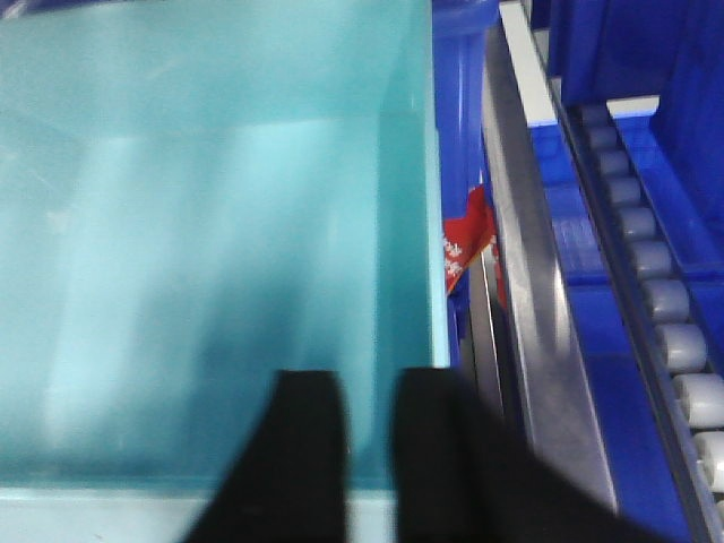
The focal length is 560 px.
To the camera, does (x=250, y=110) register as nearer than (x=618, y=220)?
Yes

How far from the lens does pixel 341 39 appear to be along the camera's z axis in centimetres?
29.8

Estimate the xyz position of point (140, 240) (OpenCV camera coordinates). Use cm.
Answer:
(-13.3, -0.7, 33.9)

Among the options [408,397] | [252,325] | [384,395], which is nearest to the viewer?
[408,397]

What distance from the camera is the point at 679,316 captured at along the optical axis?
1.260 ft

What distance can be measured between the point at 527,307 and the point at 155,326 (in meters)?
0.222

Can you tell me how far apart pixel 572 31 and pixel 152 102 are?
1.264ft

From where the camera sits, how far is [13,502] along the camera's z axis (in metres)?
0.164

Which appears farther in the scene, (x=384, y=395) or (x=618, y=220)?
(x=618, y=220)

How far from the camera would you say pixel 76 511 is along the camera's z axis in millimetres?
166

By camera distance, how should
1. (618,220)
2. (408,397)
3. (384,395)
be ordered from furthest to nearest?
(618,220) > (384,395) > (408,397)

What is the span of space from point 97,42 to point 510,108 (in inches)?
13.63

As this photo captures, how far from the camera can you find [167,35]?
0.310 m

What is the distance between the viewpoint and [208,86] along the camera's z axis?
1.121ft

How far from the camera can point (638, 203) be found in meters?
0.475

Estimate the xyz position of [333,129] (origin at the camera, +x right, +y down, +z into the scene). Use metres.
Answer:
(-0.018, -0.079, 0.361)

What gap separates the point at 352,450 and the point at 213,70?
226 mm

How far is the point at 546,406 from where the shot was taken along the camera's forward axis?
307mm

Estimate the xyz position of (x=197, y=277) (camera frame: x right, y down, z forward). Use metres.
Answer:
(-0.094, 0.015, 0.320)

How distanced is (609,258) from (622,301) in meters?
0.045

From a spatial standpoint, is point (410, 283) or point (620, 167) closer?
point (410, 283)

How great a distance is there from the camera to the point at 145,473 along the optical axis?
27.1 cm

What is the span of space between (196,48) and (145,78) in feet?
0.135
